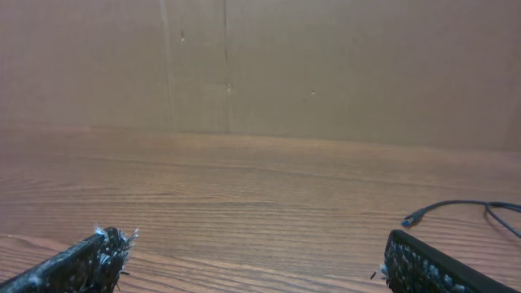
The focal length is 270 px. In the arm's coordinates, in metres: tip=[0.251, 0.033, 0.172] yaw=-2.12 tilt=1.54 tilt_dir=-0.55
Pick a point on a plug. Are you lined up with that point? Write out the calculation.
Plug: pixel (412, 218)
Going straight down, the gripper lands: below the picture
Gap right in the picture ≈ 0.213 m
Gap up in the picture ≈ 0.217 m
Picture right, in the arm's axes = (cos(yaw), sin(yaw)) = (cos(-2.12), sin(-2.12)) = (-0.522, -0.853)
Picture up, in the arm's axes = (-sin(yaw), cos(yaw)) = (0.853, -0.522)
Move = gap right × picture right + gap up × picture up = 0.213 × (-0.522, -0.853) + 0.217 × (0.853, -0.522) = (0.074, -0.295) m
New position = tip + move = (0.251, 0.033) + (0.074, -0.295) = (0.325, -0.262) m
Length of the move = √(0.074² + (-0.295)²) = 0.304 m
Lined up (within 0.02 m)? 0.304 ≥ 0.02, so no
